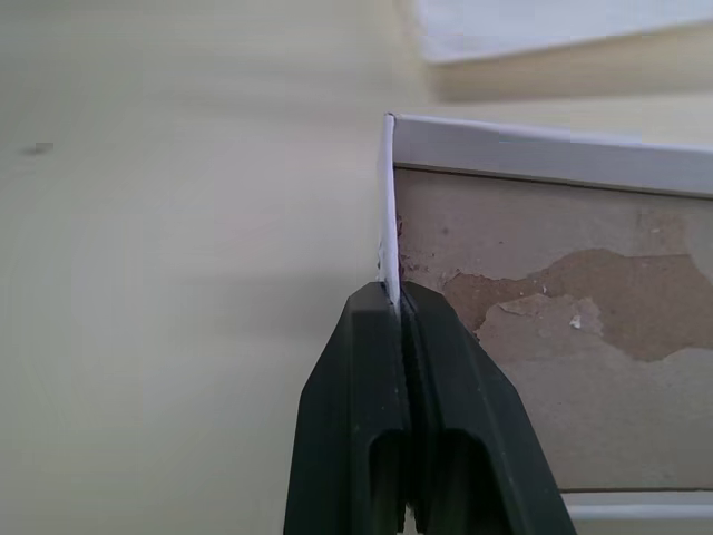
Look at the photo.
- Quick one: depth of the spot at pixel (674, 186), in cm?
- 13.1 centimeters
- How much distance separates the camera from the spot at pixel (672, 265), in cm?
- 12.5 centimeters
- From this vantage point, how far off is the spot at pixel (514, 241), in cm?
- 12.0 centimeters
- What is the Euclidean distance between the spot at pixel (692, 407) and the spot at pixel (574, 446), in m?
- 0.036 meters
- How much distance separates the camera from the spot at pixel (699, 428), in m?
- 0.109 meters
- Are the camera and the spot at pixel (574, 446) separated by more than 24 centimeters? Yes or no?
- No
